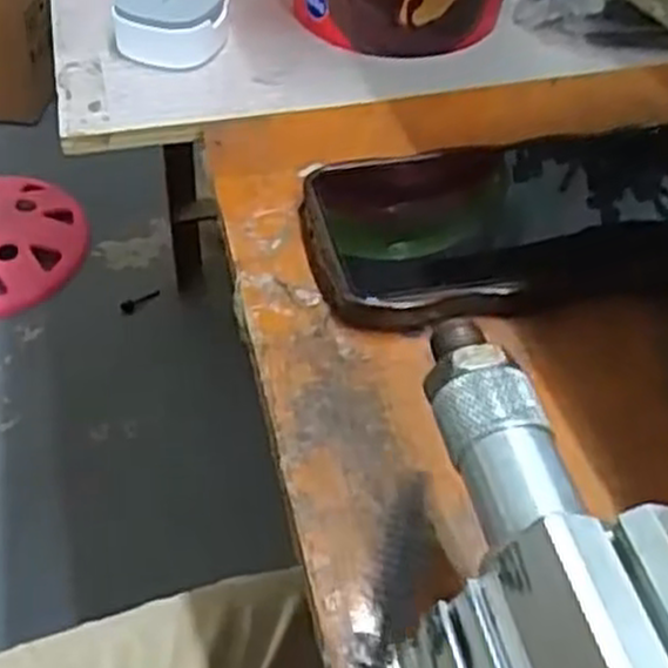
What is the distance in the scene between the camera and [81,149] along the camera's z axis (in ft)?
1.333

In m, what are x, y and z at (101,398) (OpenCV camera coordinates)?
(-0.308, 0.088, 1.208)

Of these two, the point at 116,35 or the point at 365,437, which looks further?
the point at 116,35

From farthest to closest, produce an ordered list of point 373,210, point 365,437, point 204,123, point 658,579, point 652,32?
point 373,210 → point 652,32 → point 204,123 → point 365,437 → point 658,579

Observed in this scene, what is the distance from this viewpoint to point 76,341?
125.2cm

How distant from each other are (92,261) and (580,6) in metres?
1.005

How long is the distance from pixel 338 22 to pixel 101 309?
913mm

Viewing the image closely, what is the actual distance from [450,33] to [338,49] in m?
0.054

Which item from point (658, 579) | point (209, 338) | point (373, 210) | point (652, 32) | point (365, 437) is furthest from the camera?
point (209, 338)

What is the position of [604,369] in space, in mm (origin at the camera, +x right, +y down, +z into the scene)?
(90, 11, 334)

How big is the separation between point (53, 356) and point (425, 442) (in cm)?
102.5

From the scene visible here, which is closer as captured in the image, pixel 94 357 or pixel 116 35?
pixel 116 35

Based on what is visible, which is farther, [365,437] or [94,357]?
[94,357]

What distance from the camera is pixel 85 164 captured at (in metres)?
1.536

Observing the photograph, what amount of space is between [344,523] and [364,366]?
5.8cm

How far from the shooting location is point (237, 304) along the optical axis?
33.4 cm

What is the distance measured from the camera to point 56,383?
1216mm

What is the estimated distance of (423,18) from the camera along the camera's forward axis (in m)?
0.432

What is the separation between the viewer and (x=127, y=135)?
0.408 m

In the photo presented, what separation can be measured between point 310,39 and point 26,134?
4.156 feet

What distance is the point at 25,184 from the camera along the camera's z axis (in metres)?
1.386

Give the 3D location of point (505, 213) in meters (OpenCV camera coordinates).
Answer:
(0.103, -0.075, 0.580)

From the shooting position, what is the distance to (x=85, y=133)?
0.400 m
